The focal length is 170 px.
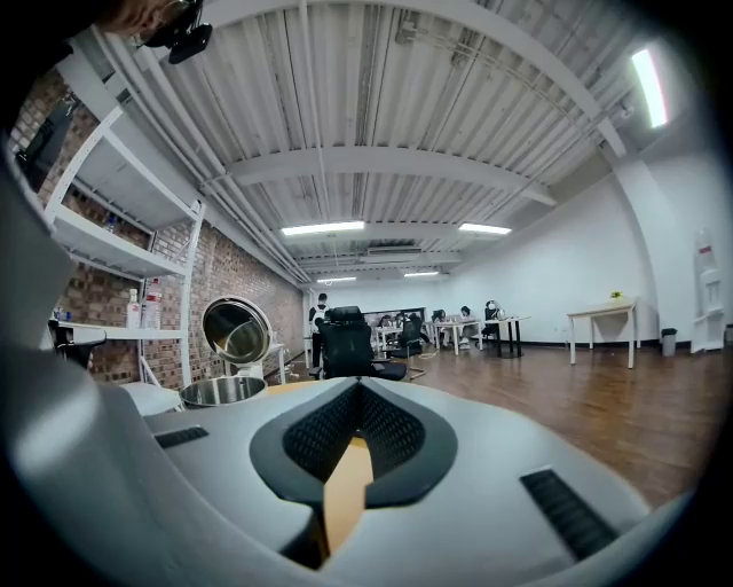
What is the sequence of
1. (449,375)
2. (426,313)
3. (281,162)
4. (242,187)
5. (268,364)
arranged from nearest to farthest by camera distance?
(281,162), (242,187), (449,375), (268,364), (426,313)

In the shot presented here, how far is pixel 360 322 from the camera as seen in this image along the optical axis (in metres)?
1.870

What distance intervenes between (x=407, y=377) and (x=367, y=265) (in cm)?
314.1

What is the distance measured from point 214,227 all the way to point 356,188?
2042 millimetres

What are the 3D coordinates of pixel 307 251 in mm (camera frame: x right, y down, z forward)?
(-1419, -1057, 4215)

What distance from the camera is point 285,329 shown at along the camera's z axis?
4360mm

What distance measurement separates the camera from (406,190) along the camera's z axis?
7.908ft

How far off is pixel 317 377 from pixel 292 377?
7.014ft

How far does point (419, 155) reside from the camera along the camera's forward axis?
64.77 inches

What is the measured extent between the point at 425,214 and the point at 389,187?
109.4 centimetres

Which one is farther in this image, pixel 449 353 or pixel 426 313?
pixel 426 313

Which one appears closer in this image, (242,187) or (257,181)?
(257,181)

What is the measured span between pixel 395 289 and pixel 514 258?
3129 mm

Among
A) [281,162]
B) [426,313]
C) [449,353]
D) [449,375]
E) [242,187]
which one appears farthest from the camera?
[426,313]

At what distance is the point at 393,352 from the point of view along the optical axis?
235.2 centimetres

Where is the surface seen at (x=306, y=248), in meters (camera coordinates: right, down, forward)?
(-1.389, -1.098, 4.030)

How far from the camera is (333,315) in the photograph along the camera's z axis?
1865mm

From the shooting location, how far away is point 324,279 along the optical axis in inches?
193.04

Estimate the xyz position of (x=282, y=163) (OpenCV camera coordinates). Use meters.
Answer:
(-0.862, -1.383, 1.490)

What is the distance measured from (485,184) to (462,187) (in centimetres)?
55.3

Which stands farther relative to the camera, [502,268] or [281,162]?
[502,268]

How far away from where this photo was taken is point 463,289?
4.765 metres

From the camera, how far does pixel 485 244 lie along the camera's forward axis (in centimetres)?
386.3
